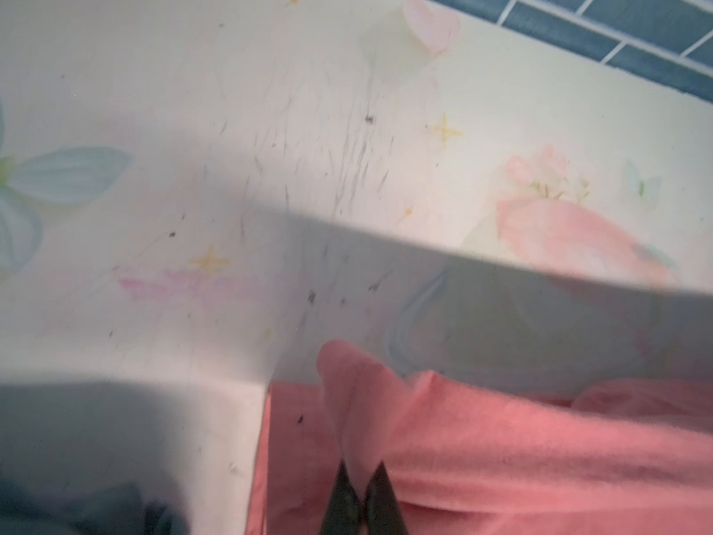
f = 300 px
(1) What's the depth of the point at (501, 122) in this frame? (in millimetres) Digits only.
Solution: 265
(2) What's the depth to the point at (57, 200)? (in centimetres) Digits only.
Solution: 18.0
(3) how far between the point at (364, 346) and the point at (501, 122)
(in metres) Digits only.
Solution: 0.217
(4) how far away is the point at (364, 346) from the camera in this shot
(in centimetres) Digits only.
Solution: 19.3
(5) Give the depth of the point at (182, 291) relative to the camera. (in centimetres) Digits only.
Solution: 18.0
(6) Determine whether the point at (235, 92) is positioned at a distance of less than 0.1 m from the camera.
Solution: No.
